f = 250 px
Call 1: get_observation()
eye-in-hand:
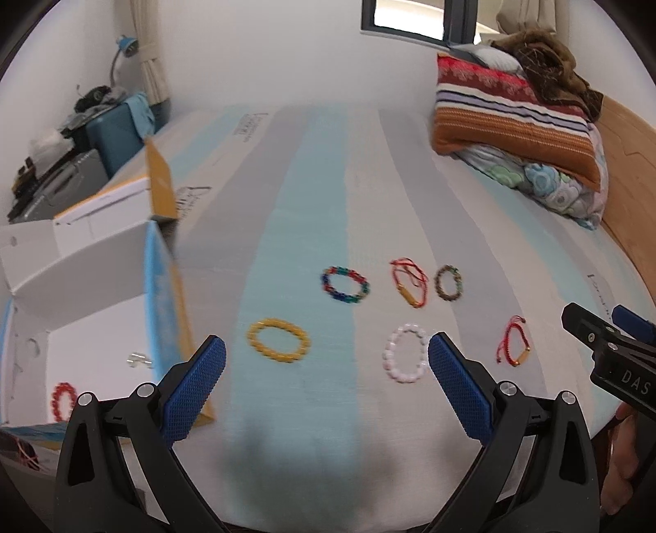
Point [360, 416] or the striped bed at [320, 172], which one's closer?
point [360, 416]

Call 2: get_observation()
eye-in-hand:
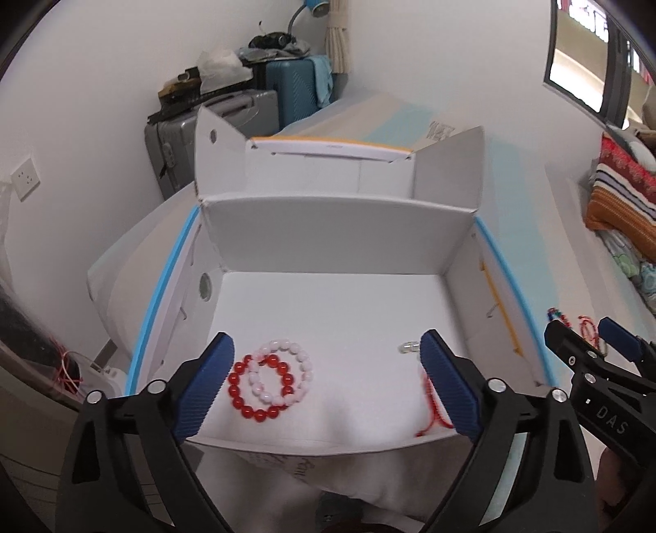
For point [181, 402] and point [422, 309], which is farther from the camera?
point [422, 309]

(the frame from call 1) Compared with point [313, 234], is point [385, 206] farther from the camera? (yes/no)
yes

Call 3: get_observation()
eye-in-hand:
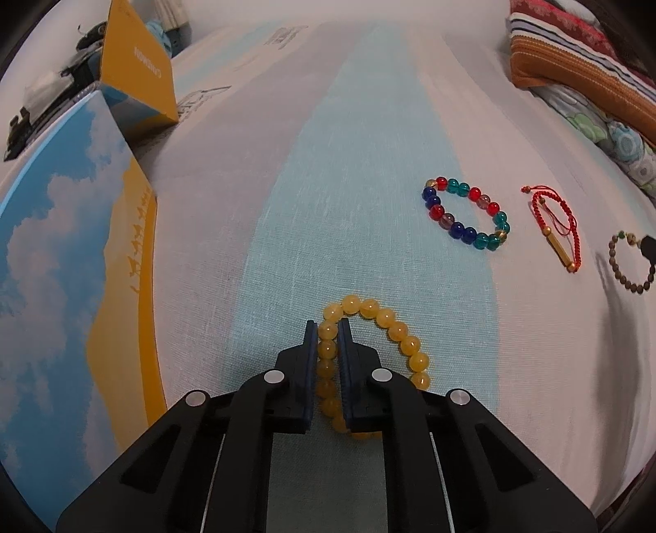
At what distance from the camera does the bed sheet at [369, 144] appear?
around 20.2 centimeters

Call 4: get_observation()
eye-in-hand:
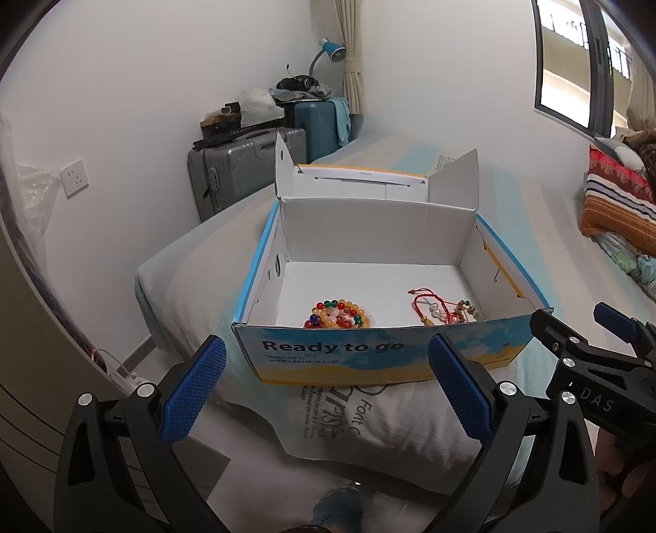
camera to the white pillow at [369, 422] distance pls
around 26.6 centimeters

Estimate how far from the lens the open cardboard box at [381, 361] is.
around 22.9 centimeters

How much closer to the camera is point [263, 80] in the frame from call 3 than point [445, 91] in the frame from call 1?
32.3 centimeters

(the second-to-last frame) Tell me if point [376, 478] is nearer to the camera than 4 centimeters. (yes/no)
no

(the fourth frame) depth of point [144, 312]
around 52.4 centimeters

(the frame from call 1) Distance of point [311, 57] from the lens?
around 82.8 centimeters

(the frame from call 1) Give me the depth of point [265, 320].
around 30.9 centimeters

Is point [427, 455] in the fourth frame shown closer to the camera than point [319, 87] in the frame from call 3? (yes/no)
yes

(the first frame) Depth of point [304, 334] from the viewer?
around 29.9 centimeters

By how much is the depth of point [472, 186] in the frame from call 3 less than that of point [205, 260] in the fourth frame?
26.9 centimeters

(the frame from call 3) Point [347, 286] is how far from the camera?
around 13.4 centimeters

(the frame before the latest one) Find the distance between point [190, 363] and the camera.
around 11.6 centimeters

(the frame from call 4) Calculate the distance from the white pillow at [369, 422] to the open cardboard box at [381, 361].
around 10.6 centimeters

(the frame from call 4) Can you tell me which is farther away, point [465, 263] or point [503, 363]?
point [465, 263]

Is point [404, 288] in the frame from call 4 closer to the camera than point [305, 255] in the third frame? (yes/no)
no

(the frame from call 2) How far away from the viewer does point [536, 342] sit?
around 16.0 centimeters

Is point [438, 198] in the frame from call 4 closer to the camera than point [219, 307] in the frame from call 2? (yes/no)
no

